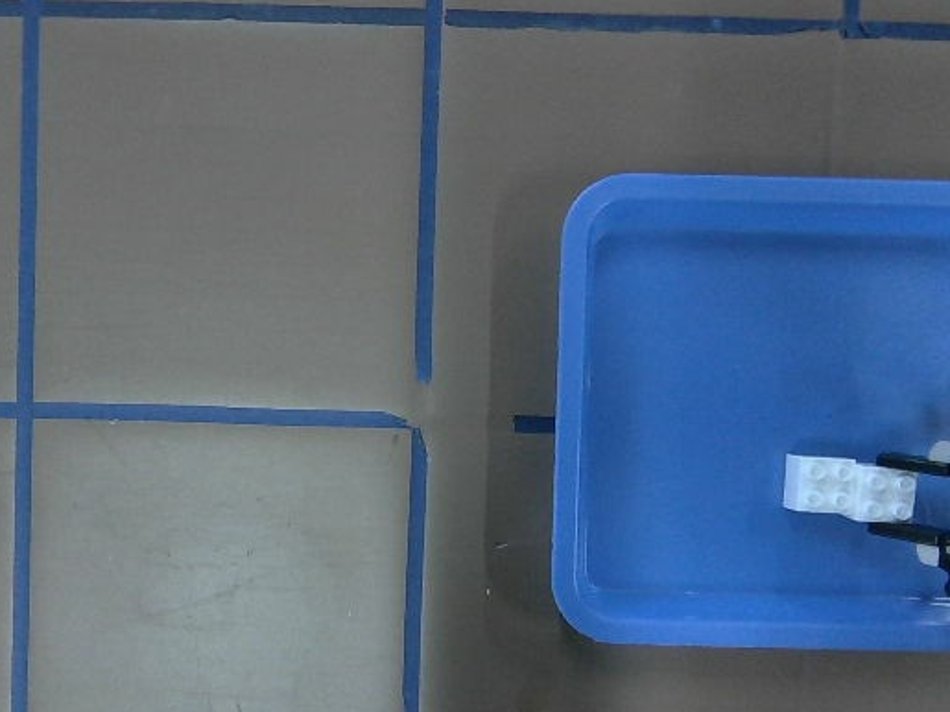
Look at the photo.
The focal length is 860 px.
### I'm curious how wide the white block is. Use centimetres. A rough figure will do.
3 cm.

